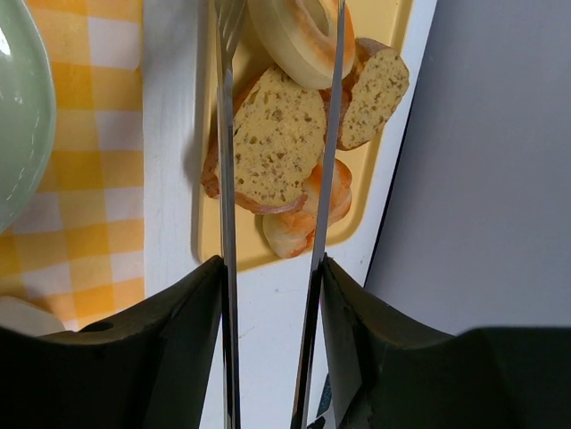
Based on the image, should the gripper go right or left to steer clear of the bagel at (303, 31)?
left
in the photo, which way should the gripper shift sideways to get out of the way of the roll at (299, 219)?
left
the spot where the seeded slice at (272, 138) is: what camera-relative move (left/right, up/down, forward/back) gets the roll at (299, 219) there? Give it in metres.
left: 0.022 meters, then up: 0.060 meters, then back: 0.050 meters
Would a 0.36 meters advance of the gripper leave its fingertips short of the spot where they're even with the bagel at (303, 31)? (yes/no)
no
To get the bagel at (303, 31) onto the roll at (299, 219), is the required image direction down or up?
down
